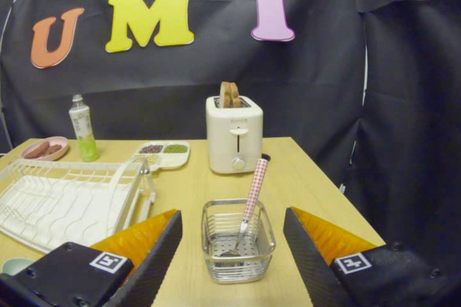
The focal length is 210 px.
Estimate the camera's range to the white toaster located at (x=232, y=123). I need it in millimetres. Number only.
421
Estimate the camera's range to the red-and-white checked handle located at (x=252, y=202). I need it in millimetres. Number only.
240
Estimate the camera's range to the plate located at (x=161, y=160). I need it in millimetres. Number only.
506
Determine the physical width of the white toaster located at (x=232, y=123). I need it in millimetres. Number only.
119
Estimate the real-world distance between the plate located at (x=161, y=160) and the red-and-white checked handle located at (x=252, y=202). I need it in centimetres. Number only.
34.1
